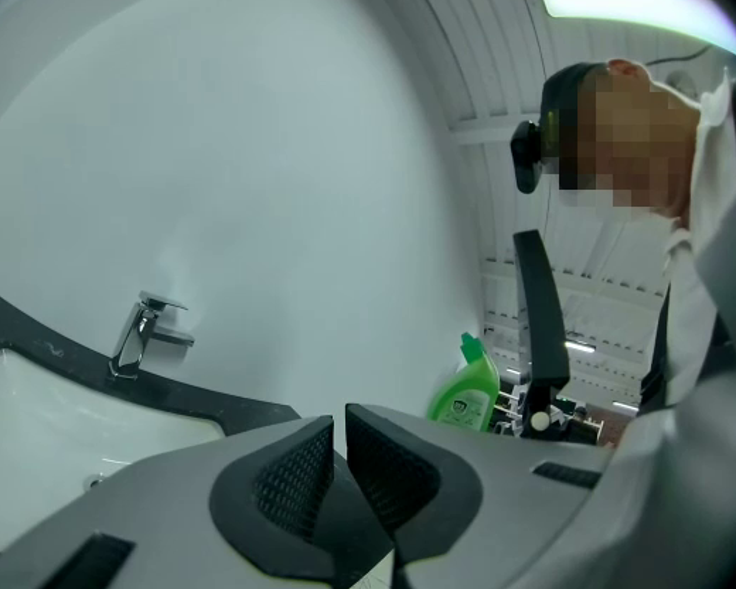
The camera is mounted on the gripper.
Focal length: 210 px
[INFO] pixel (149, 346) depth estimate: 30.3 cm
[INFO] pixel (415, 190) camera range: 100.7 cm
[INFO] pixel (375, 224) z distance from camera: 81.5 cm
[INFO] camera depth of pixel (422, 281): 125.0 cm
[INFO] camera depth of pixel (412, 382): 148.2 cm
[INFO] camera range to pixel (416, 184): 101.2 cm
